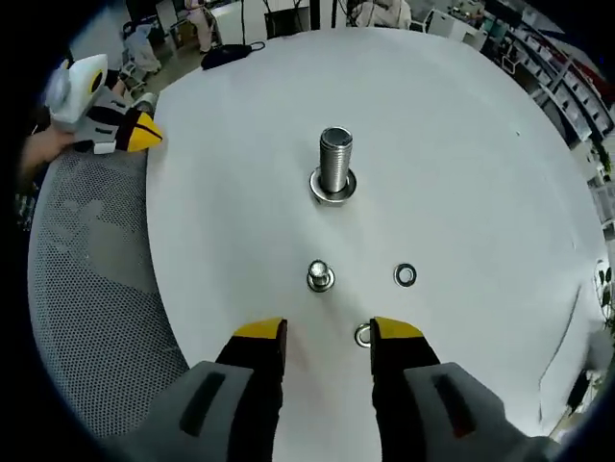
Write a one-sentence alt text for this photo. A gripper with yellow-tipped fingers reaches over a white table holding metal bolts and rings.
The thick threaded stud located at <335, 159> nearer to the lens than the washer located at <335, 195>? Yes.
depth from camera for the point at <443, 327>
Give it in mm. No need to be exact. Roughly 134 mm.
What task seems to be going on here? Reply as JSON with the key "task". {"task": "handling or assembling small metal fasteners on a table with a gripper"}
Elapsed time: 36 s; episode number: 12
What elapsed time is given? 36 s
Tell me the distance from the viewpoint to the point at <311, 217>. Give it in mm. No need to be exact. Somewhere near 166 mm.
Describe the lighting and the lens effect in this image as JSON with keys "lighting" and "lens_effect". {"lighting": "bright indoor light", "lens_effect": "wide-angle fisheye distortion with dark corners"}
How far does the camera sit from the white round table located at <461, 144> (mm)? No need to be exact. The camera is 194 mm from the white round table located at <461, 144>.
